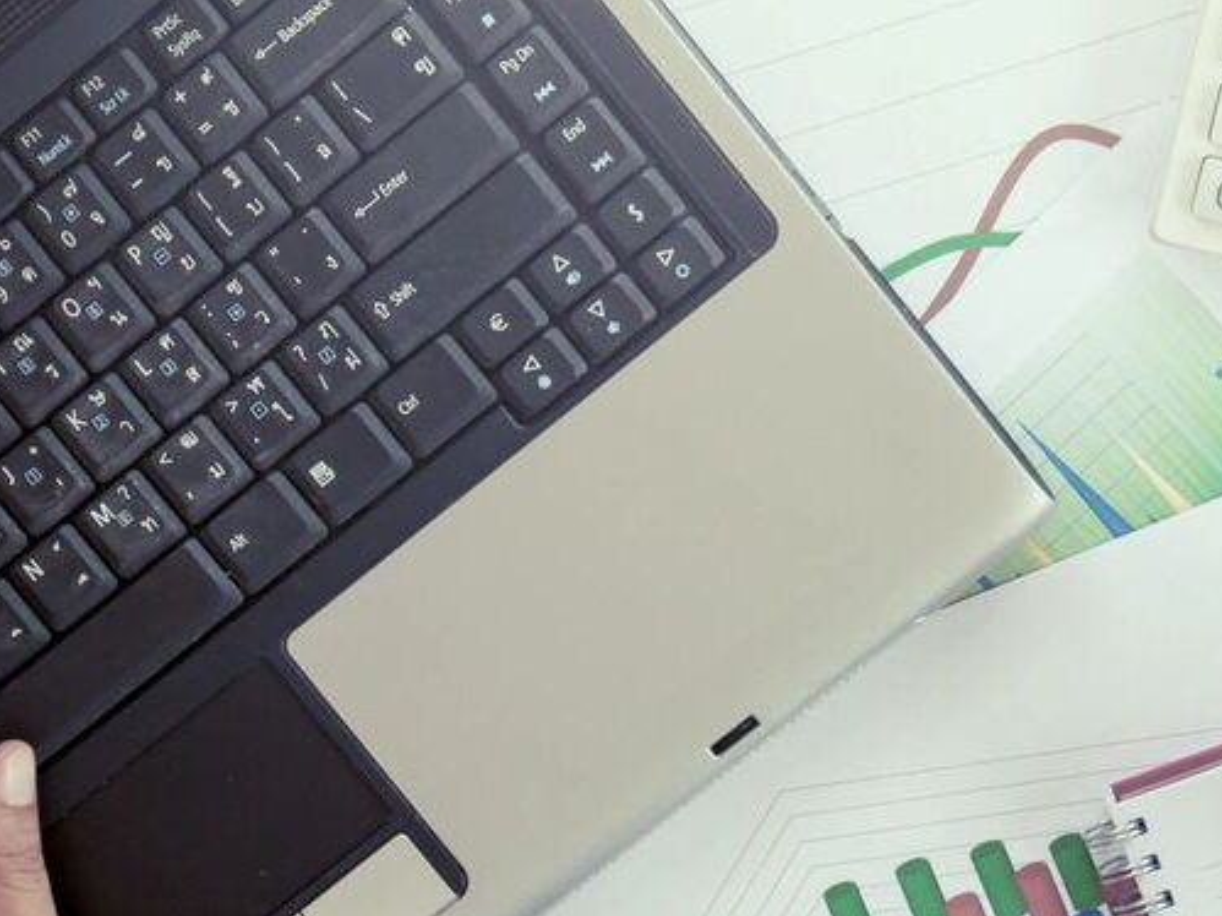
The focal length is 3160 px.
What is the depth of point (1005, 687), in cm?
74.9
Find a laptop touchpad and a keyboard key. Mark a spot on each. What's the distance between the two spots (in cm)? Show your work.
Laptop touchpad: at (206, 843), depth ~ 68.5 cm
Keyboard key: at (419, 175), depth ~ 66.5 cm
Difference in the image plane ~ 14.9 cm
Depth difference = 68.5 - 66.5 = 2.0 cm
Total distance = sqrt(difference in the image plane**2 + depth difference**2) = sqrt(14.9**2 + 2.0**2) = 15.0 cm
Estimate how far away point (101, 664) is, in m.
0.68
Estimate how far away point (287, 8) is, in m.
0.67
